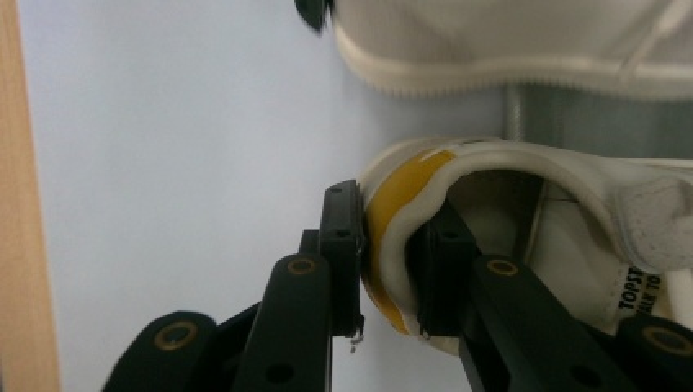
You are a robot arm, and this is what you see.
Distance of the spot at pixel (321, 307) from the lens? Give it in centimetres. Answer in JSON.
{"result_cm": 6.2}
From the viewpoint of this shot, is the spot at pixel (520, 250) under 7.2 cm away? Answer in JSON.
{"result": false}
distance from camera to the spot at pixel (607, 95)? Give it in centimetres. Answer in JSON.
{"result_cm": 17.3}
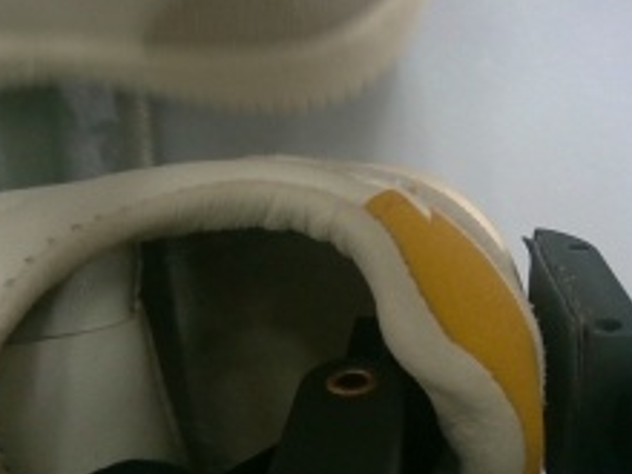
Distance of the spot at pixel (328, 323) from the lens? Give it in centimetres. Answer in JSON.
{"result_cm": 12.8}
From the viewpoint of this shot, is the spot at pixel (1, 415) under 20 cm away? Answer in JSON.
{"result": true}
distance from camera to the spot at pixel (524, 438)? Give it in centimetres. Answer in JSON.
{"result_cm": 7.0}
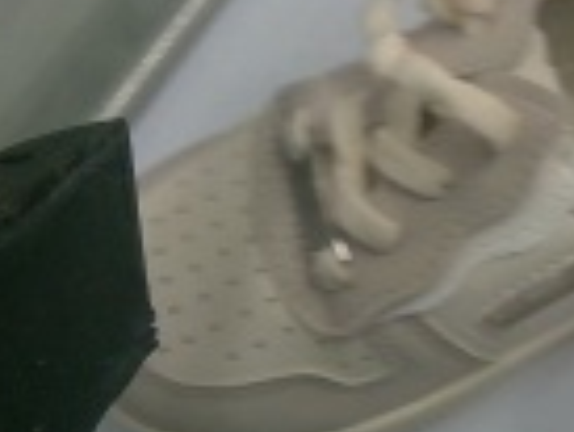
Distance of the spot at pixel (442, 249) from the lens? Give it in centimetres. Answer in JSON.
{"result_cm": 16.2}
From the viewpoint of this shot, is the spot at pixel (517, 354) under 40 cm away? Answer in JSON.
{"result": true}
distance from camera to the spot at pixel (567, 429)? Give it in centimetres. Answer in JSON.
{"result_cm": 19.6}
